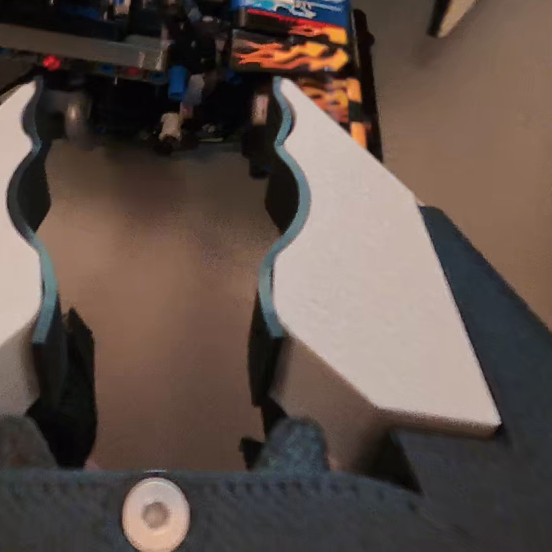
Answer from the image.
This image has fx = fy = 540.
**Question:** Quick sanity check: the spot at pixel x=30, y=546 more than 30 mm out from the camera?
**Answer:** Yes.

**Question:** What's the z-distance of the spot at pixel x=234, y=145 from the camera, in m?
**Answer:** 0.216 m.

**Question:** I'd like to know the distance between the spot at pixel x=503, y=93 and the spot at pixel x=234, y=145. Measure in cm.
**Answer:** 12.9 cm.

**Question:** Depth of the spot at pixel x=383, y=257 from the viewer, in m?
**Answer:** 0.088 m.

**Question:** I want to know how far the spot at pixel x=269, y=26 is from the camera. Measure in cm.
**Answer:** 16.1 cm.

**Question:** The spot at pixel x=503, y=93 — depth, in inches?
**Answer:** 10.2 in.

